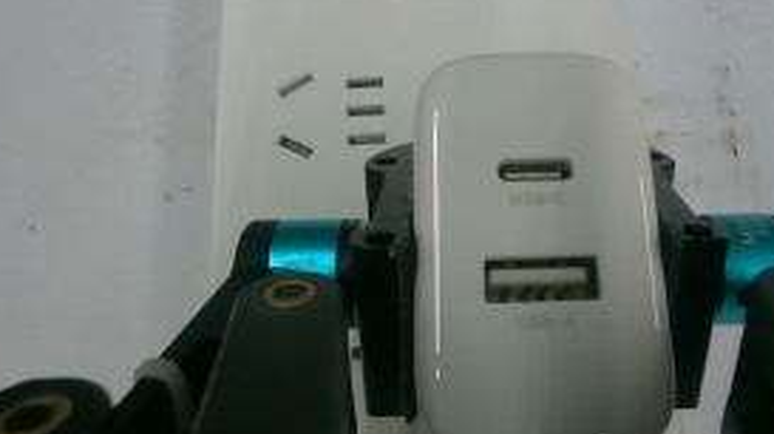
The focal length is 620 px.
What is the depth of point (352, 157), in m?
0.123
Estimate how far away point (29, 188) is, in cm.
15.1
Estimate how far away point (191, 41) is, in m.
0.163
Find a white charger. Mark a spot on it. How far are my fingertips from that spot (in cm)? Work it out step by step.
Where the fingertips would meet: pixel (513, 265), depth ≈ 11.2 cm
White charger: pixel (542, 313), depth ≈ 8.3 cm
Ahead = object depth - fingertip depth = 8.3 - 11.2 = -2.9 cm
Right of the fingertips ≈ 0.2 cm
Down from the fingertips ≈ 0.5 cm
Total distance = √(ahead² + right² + down²) = √((-2.9)² + 0.2² + 0.5²) = 2.9 cm
